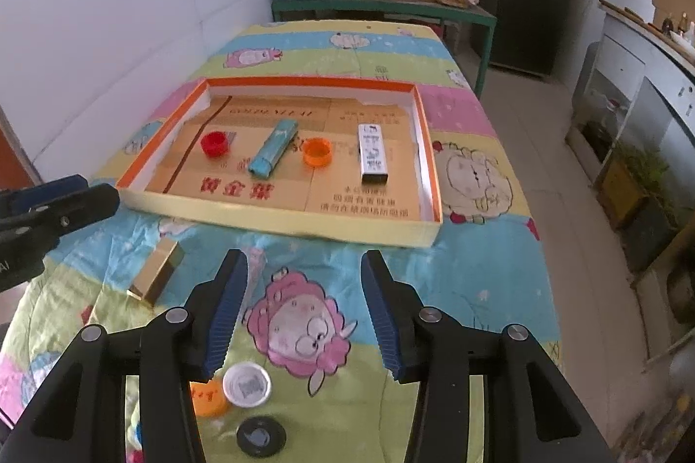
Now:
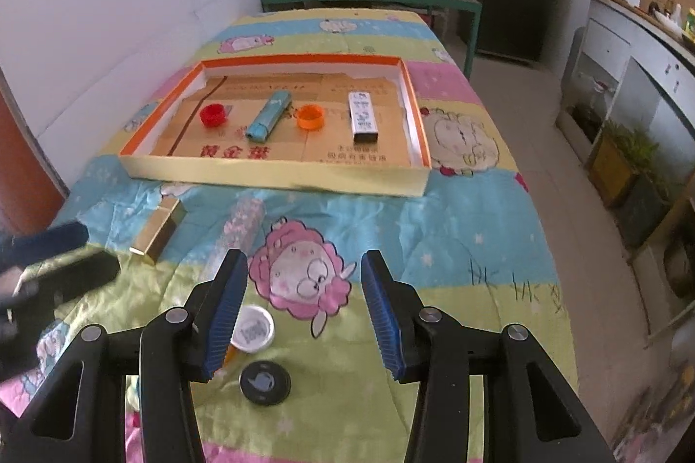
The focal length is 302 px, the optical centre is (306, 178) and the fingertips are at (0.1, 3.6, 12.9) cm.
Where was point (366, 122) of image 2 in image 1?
[376, 161]
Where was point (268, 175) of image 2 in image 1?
[270, 217]
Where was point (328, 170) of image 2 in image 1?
[333, 216]
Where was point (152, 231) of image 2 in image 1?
[150, 275]
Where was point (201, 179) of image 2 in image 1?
[200, 218]
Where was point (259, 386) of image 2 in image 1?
[255, 441]
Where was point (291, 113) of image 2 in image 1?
[297, 144]
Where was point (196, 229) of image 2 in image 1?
[194, 274]
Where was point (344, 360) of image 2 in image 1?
[338, 419]
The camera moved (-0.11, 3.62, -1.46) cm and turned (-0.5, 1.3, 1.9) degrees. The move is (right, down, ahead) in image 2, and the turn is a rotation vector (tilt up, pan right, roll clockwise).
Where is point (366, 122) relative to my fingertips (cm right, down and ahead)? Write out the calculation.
Same point in image 1: (376, 161)
Lens distortion: small
Without the rotation = (376, 161) rotated by (0.5, -1.3, -1.9) degrees = (368, 156)
Shift in y = 156 - 122 = 34 px
Pixels from centre = 156 - 178 = -22 px
Depth = (focal length * move down - pixels from centre * move ahead) / shift = (302 * 3.62 - (-22) * (-1.46)) / 34 = (1093.24 - 32.12) / 34 = 1061.12 / 34 = 31.2 cm
Right of the camera: about 6.4 cm
Down from the camera: about -5.9 cm
From the fingertips = (right, down, depth) - fingertips = (6.4, -5.9, 31.2) - (0.1, 3.6, 12.9) = (6.3, -9.5, 18.3) cm
Would the fingertips close on that exact spot? no
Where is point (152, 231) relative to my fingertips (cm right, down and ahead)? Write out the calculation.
Same point in image 1: (150, 275)
Lens distortion: too large to triangulate
Depth by eye: about 22.1 cm
Right of the camera: about -12.6 cm
Down from the camera: about 4.4 cm
From the fingertips = (right, down, depth) - fingertips = (-12.6, 4.4, 22.1) - (0.1, 3.6, 12.9) = (-12.7, 0.8, 9.2) cm
Would the fingertips close on that exact spot? no
